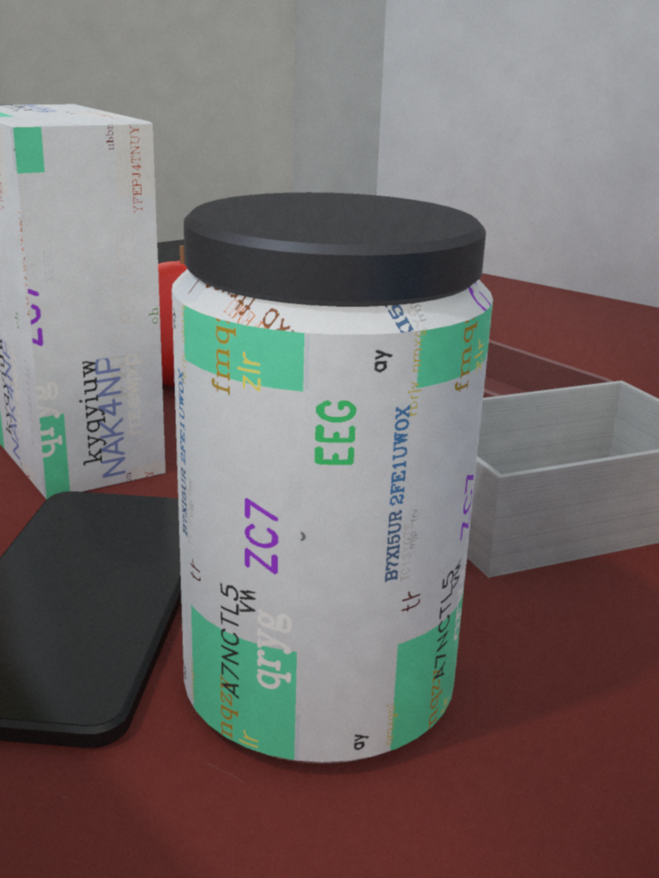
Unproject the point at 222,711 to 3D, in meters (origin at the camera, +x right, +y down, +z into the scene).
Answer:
(-0.031, 0.080, 0.283)

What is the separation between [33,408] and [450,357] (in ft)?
0.796

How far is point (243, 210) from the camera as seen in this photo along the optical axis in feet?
0.860

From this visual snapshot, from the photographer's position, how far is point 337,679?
267 millimetres

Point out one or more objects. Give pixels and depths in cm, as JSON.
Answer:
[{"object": "jar", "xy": [326, 465], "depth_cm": 24.1}, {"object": "box", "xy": [79, 297], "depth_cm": 41.0}]

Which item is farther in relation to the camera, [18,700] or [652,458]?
[652,458]

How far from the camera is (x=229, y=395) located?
242 millimetres

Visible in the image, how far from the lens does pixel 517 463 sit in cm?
46.9

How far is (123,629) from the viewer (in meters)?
0.331

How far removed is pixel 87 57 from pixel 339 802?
146.06 inches

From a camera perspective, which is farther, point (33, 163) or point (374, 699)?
point (33, 163)

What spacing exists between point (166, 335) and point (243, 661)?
0.974 ft

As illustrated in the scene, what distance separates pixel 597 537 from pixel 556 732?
119 millimetres

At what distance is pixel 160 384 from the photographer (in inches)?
17.57

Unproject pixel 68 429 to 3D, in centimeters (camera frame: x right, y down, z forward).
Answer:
(-11.5, -0.4, 42.8)

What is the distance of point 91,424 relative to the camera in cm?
43.4

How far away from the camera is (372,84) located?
380.6 centimetres

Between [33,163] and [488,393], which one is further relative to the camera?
[488,393]
